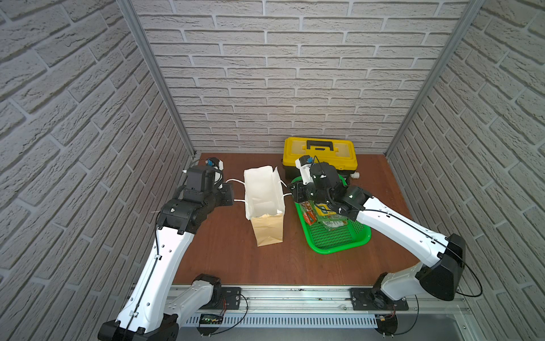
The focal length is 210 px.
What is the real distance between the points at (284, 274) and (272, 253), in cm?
10.1
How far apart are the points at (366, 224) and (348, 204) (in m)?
0.07
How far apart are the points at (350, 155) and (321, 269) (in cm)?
53.2
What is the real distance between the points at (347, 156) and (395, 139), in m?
0.39
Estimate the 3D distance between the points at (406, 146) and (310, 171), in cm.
80.4
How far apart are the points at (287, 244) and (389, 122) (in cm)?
83.0
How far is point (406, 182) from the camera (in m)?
1.10
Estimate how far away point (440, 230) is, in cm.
86.4
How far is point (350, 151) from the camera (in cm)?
101.0
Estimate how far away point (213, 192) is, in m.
0.57
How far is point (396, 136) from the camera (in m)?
1.14
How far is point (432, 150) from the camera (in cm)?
91.3
